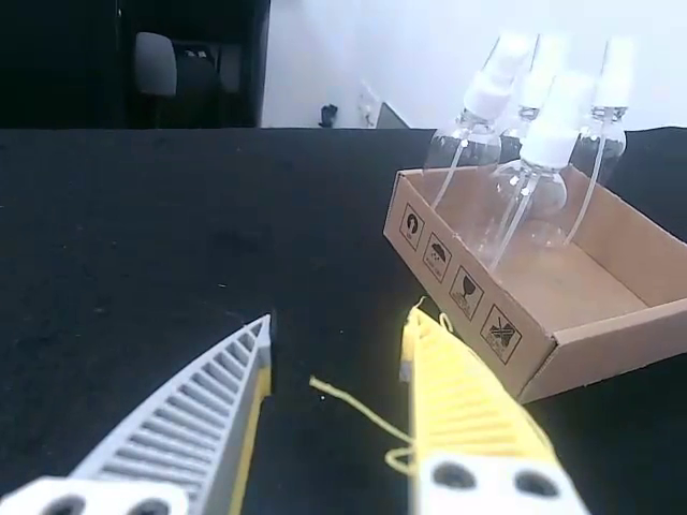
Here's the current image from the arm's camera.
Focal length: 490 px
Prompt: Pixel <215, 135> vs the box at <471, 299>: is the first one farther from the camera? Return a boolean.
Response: True

